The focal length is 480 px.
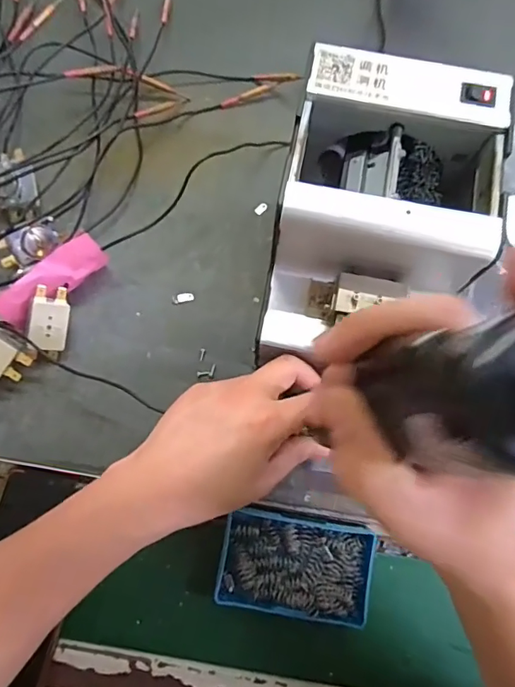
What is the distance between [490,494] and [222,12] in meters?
0.647

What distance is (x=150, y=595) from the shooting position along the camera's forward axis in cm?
37.9

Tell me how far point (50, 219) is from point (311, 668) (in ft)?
1.346

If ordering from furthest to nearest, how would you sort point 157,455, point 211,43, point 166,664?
point 211,43, point 166,664, point 157,455

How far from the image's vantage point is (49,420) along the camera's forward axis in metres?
0.379

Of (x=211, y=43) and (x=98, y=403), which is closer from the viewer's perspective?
(x=98, y=403)

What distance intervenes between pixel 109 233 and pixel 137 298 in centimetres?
6.5

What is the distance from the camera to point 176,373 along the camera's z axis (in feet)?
1.290

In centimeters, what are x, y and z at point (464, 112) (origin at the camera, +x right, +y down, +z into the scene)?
(12.4, -13.8, 28.8)

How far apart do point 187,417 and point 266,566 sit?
15.4cm

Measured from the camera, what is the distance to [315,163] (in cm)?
34.7

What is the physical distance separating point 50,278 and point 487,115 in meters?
0.319

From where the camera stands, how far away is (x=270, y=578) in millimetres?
366

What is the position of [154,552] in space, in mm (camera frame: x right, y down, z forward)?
(-82, 167, 386)

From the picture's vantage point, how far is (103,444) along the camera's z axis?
38.2 cm

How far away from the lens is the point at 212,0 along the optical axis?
23.56 inches

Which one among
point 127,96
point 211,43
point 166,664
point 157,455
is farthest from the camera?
point 211,43

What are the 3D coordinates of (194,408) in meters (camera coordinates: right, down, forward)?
(-0.040, 0.041, 0.301)

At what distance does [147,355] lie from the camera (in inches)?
15.67

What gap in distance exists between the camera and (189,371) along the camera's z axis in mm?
393

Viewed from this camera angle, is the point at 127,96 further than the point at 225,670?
Yes

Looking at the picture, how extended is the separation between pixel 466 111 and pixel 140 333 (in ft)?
0.927

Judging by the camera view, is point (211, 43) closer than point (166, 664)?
No
